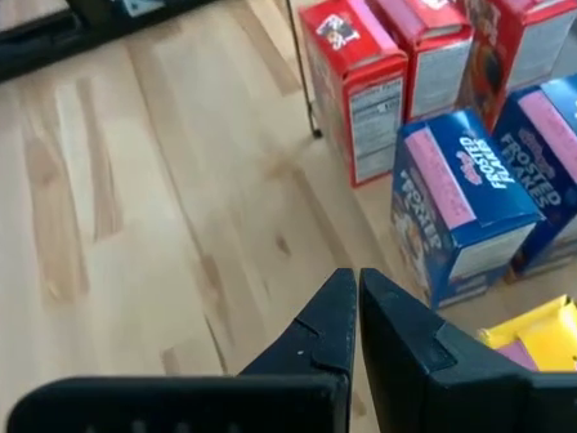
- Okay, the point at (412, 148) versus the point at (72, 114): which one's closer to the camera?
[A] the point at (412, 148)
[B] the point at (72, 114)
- [A]
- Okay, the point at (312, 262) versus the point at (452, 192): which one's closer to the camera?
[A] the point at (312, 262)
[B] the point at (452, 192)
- [B]
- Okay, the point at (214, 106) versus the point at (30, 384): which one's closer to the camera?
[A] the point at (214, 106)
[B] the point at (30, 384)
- [B]
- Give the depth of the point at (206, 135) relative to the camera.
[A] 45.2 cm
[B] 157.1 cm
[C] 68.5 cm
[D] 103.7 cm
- [A]
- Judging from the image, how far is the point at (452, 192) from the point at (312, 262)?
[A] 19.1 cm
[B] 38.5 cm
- [A]
